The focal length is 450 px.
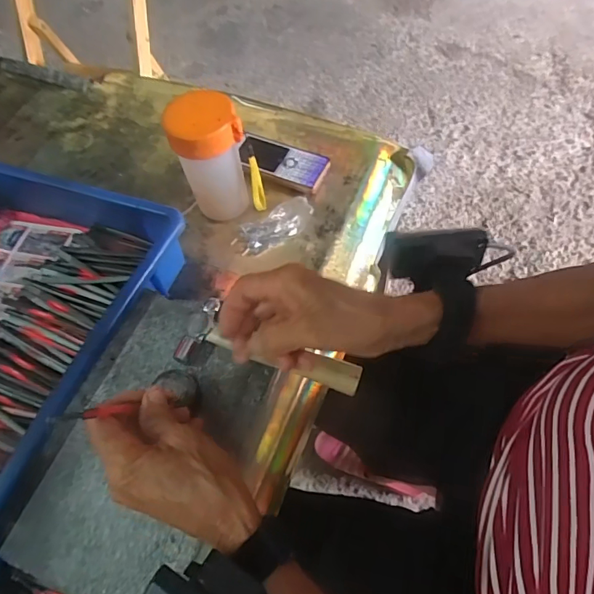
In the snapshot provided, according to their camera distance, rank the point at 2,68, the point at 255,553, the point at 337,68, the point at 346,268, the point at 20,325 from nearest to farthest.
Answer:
the point at 255,553 < the point at 20,325 < the point at 346,268 < the point at 2,68 < the point at 337,68

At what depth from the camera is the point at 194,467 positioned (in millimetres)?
260

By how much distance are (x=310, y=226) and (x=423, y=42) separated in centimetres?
139.3

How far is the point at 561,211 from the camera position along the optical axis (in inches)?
45.46

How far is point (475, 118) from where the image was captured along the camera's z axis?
1376mm

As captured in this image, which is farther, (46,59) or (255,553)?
(46,59)

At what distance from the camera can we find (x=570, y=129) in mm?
1314

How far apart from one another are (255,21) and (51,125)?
51.71 inches

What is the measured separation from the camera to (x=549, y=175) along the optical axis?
4.027 feet

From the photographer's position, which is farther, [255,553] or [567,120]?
[567,120]

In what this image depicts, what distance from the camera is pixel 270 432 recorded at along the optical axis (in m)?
0.415

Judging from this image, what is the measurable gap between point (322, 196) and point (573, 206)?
0.917 metres

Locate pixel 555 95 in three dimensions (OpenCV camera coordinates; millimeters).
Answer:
(796, -621, 1391)

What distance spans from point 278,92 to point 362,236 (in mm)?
1134

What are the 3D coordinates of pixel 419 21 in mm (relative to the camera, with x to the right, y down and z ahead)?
(448, -1010, 1656)

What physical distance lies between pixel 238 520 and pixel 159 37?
1.786 meters

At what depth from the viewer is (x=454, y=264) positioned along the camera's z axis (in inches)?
12.50

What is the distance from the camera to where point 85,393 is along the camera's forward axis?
0.374m

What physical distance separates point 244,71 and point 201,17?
1.129ft

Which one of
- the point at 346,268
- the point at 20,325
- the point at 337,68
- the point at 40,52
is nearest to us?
the point at 20,325

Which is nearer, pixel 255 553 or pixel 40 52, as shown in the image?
pixel 255 553

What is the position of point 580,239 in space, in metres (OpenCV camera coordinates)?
(0.695, -0.141, 1.107)

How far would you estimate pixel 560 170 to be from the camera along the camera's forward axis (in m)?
1.234
